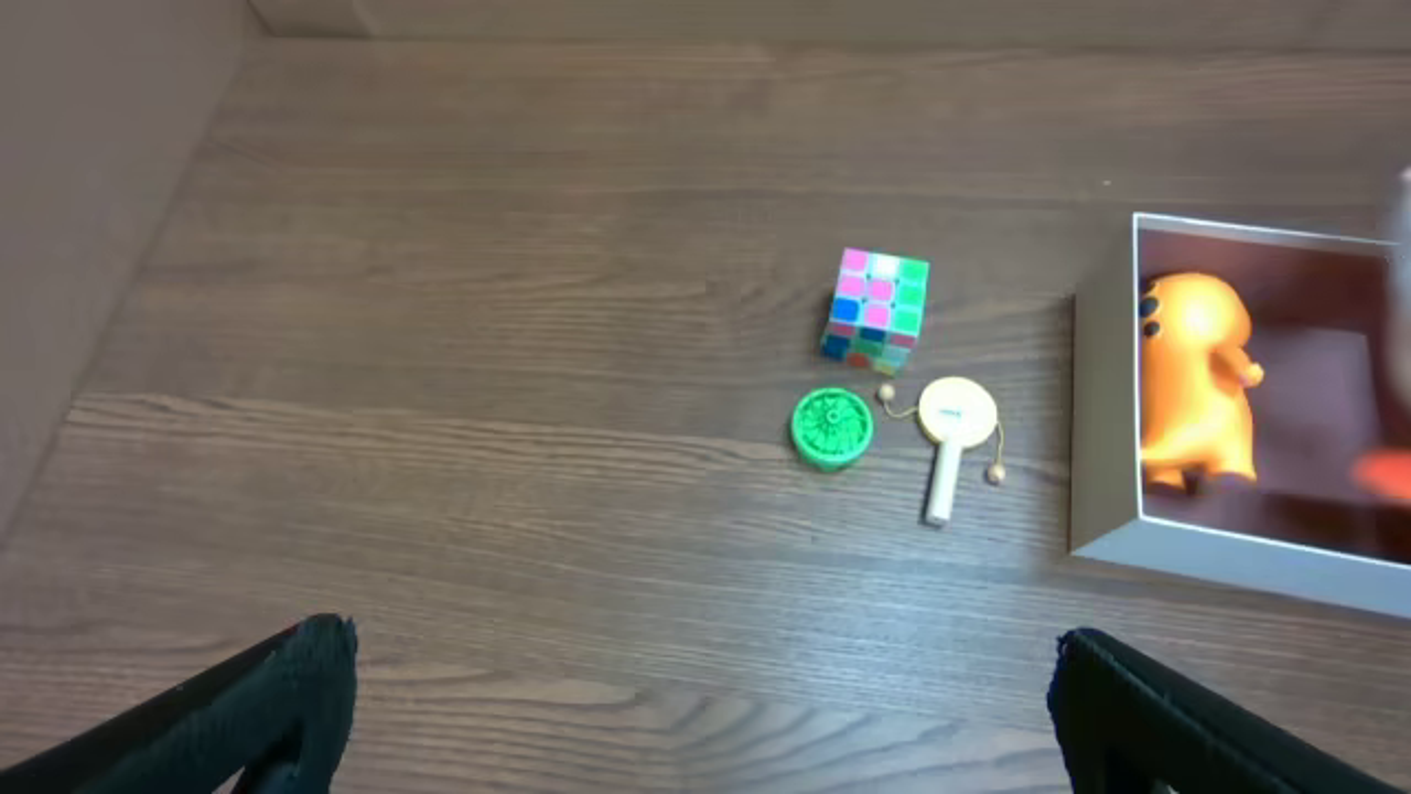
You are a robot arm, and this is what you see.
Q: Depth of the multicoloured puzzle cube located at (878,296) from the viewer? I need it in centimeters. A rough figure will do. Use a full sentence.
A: Along the camera's viewing axis, the multicoloured puzzle cube located at (878,296) is 46 cm out.
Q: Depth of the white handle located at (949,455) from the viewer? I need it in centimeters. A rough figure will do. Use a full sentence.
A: Along the camera's viewing axis, the white handle located at (949,455) is 46 cm out.
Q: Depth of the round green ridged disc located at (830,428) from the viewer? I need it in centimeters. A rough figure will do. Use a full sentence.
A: Along the camera's viewing axis, the round green ridged disc located at (830,428) is 46 cm out.
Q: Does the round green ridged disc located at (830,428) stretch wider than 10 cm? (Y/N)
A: N
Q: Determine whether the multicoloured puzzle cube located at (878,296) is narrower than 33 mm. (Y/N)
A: N
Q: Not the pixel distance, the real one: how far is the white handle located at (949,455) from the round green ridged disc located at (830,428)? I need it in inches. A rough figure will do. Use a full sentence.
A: Between the white handle located at (949,455) and the round green ridged disc located at (830,428), the distance is 3 in.
